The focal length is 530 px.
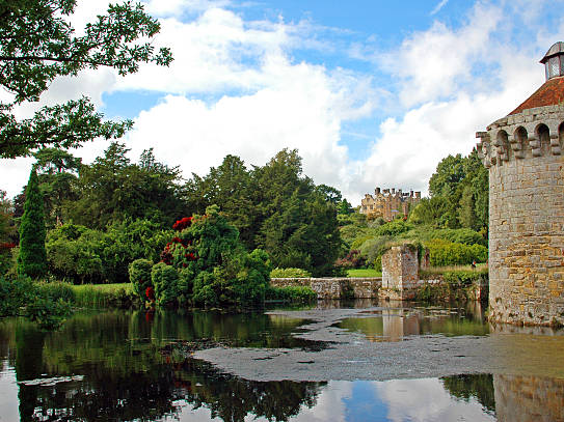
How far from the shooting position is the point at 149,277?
2567 cm

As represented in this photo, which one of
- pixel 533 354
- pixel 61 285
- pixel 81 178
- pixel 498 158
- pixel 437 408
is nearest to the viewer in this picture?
pixel 437 408

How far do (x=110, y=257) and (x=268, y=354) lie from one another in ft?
72.8

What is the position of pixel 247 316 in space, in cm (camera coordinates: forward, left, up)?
(1961, 127, -392)

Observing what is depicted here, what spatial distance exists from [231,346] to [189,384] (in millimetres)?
3753

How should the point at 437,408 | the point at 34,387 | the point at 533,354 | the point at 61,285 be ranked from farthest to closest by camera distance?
the point at 61,285 → the point at 533,354 → the point at 34,387 → the point at 437,408

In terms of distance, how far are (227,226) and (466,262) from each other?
16.6m

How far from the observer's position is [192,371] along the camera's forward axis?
8774mm

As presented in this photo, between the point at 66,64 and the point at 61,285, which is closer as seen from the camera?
the point at 66,64

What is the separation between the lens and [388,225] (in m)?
52.4

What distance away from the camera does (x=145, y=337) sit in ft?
43.8

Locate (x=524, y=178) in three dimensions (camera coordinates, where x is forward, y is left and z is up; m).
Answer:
(13.38, -6.17, 0.82)

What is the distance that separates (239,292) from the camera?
24.2 metres

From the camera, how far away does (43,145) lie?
646cm

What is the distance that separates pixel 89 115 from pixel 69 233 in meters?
28.4

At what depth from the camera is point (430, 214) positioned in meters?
51.9

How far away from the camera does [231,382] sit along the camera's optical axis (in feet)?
26.0

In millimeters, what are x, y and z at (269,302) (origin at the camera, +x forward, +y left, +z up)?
(26987, 632, -4656)

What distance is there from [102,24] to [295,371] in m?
5.80

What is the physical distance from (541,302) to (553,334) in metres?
1.43

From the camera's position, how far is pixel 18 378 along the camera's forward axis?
846cm

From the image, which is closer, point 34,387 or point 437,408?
point 437,408

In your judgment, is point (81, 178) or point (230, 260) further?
point (81, 178)
